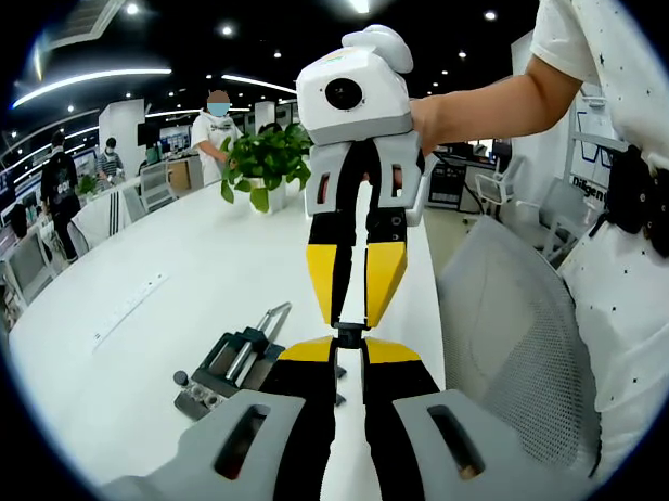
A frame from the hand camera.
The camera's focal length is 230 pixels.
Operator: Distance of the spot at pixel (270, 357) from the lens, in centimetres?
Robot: 26 centimetres from the camera.
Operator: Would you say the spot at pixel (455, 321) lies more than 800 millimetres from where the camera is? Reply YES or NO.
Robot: NO
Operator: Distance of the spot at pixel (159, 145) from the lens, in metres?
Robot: Depth: 2.86 metres.
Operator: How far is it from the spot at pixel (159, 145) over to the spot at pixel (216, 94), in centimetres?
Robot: Roughly 281 centimetres.
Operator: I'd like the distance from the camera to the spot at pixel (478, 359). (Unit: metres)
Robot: Somewhere near 0.23 metres.
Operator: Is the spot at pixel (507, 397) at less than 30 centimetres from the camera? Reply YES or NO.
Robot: YES
